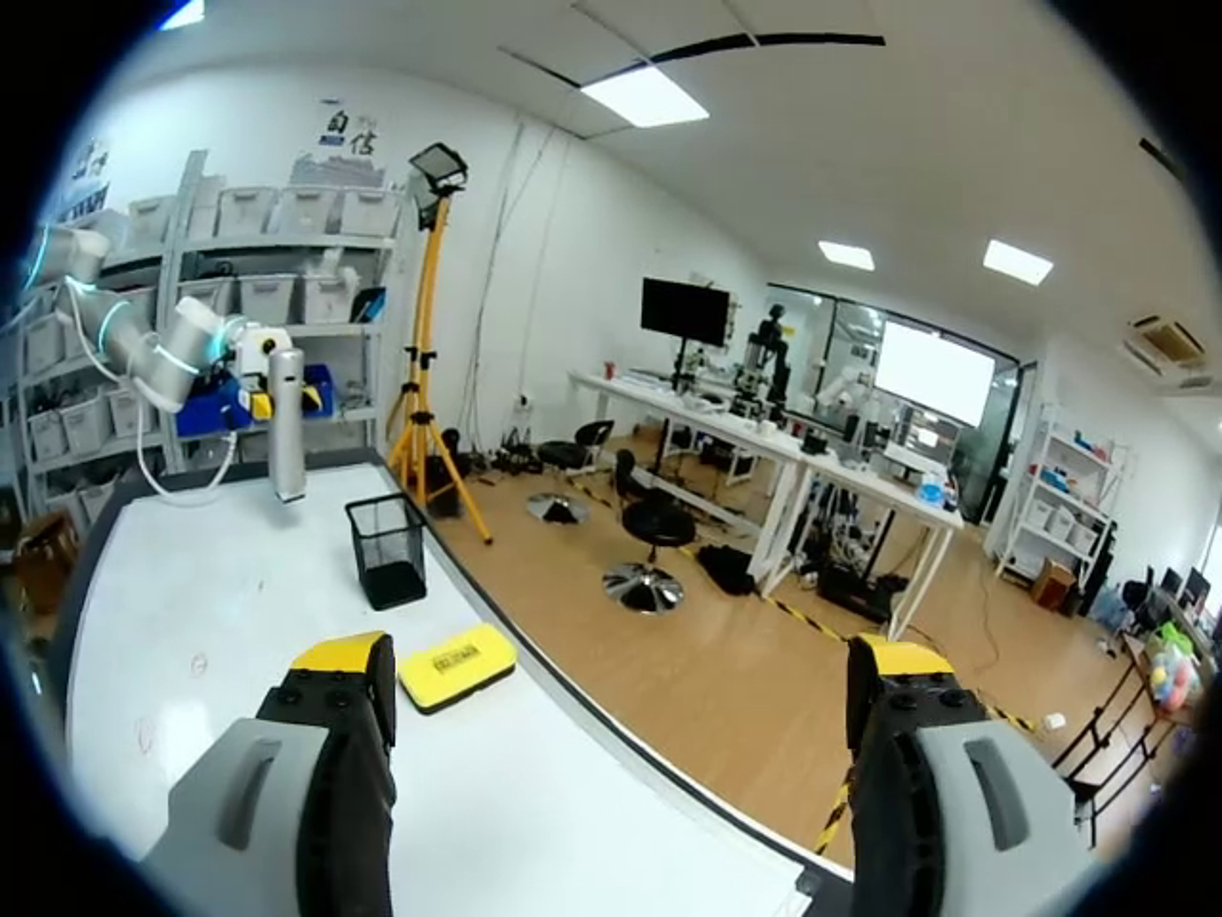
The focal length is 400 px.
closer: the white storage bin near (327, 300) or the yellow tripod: the white storage bin
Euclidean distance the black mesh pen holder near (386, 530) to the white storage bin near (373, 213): 1.70 m
